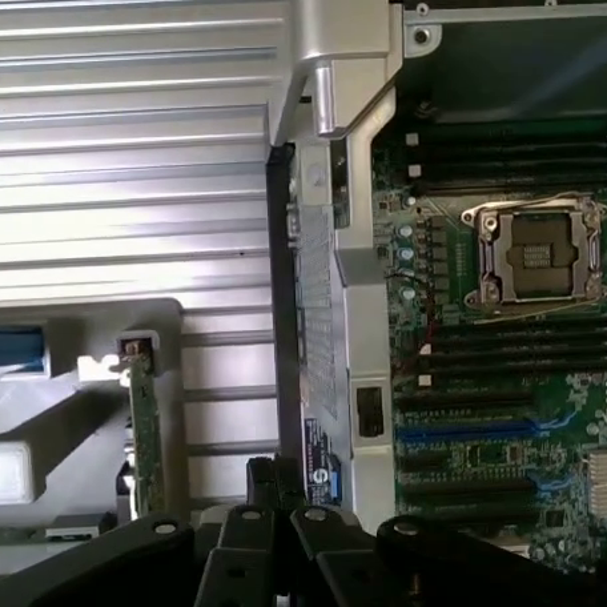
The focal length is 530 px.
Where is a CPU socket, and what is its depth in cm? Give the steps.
Location: (541, 245)
Edges: (479, 257), (601, 251)
Apparent span = √((601 - 479)² + (257 - 251)²) = 122 px
Actual span ≈ 8.4 cm
Distance = focal length × actual span / apparent span = 530 × 8.4 / 122 = 36.5 cm
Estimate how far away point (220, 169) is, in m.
0.37
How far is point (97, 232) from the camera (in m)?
0.37
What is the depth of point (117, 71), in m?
0.37
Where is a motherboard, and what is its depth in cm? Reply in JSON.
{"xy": [517, 233], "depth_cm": 34.9}
